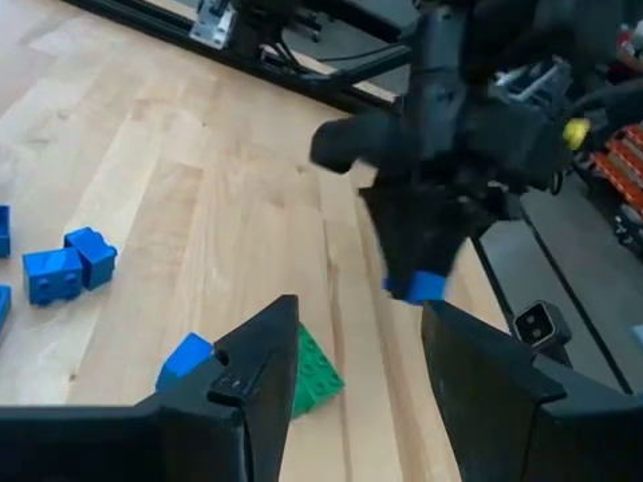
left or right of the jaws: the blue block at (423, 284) Pretty sure it's right.
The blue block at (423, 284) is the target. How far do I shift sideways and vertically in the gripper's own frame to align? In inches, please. Move 2.5 in right and 3.1 in down.
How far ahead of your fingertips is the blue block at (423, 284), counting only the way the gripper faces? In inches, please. That'd be 7.4 in.
